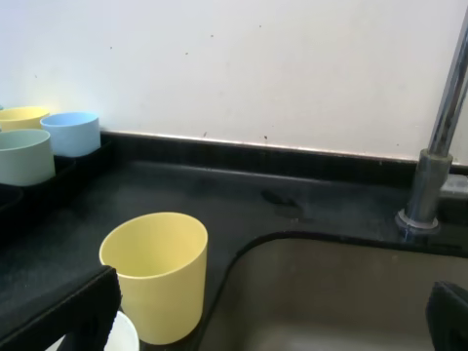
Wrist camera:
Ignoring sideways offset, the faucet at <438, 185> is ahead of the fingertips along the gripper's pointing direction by 26.8 centimetres.
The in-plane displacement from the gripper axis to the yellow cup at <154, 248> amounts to 10.4 centimetres left and 10.5 centimetres down.
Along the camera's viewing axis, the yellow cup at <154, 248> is 27.2 centimetres out.
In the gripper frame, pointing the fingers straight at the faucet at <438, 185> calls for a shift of 19.4 centimetres right and 11.3 centimetres down.
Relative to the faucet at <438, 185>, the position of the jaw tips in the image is lower.
